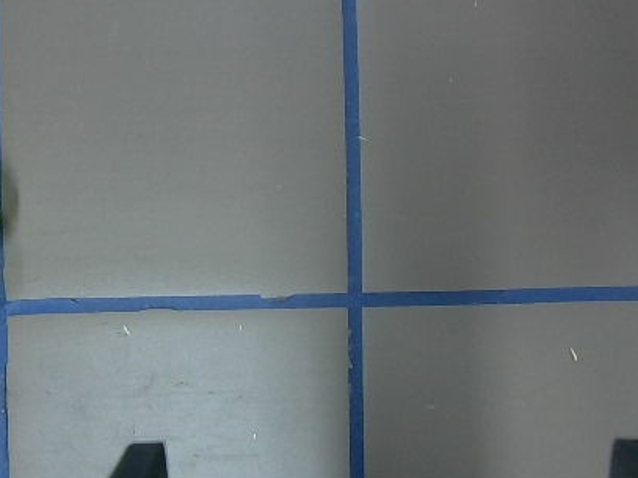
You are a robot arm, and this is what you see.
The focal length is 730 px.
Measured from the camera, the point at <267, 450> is 48.6 cm away.
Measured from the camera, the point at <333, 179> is 49.5 cm away.
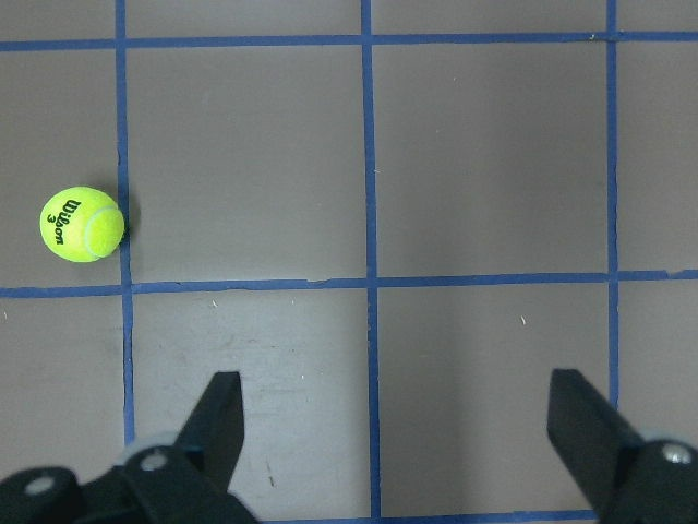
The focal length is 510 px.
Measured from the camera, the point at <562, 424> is 13.5 cm away.
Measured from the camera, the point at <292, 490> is 49.7 cm away.
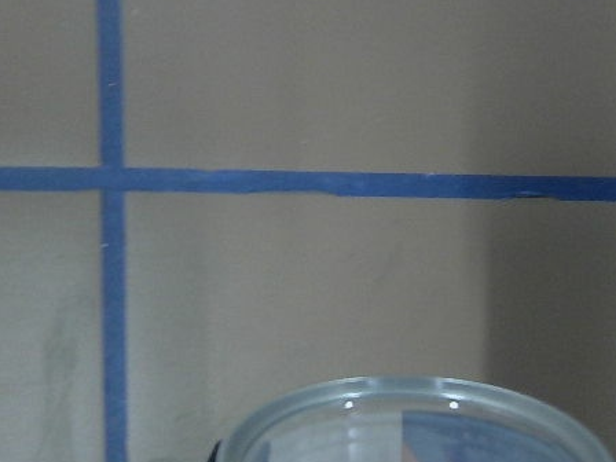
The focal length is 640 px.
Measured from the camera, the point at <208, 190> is 26.5 cm away.
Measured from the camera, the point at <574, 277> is 25.5 cm away.
